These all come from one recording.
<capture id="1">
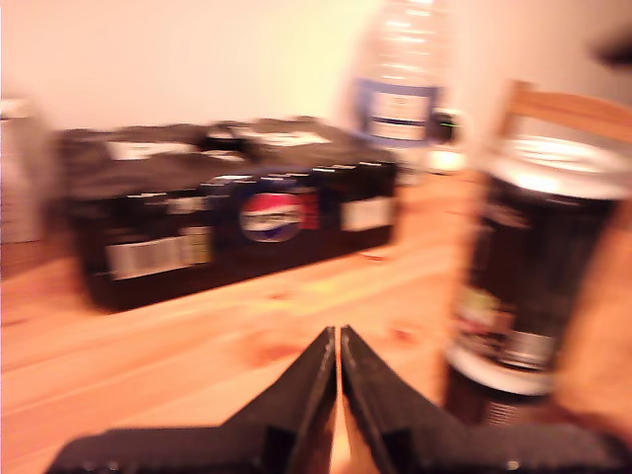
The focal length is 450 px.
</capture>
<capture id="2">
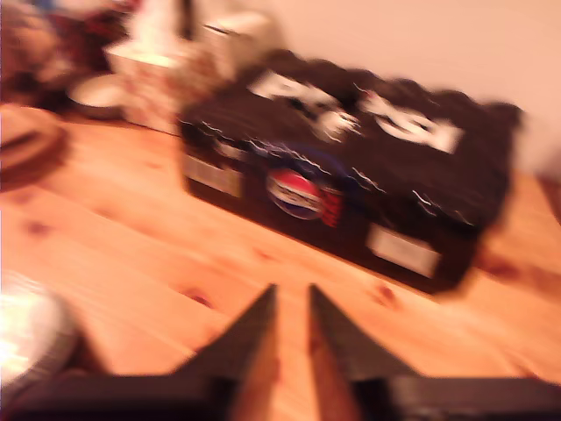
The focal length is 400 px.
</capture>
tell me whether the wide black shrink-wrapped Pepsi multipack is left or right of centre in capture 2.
Right
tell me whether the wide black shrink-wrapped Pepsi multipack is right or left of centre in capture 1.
Left
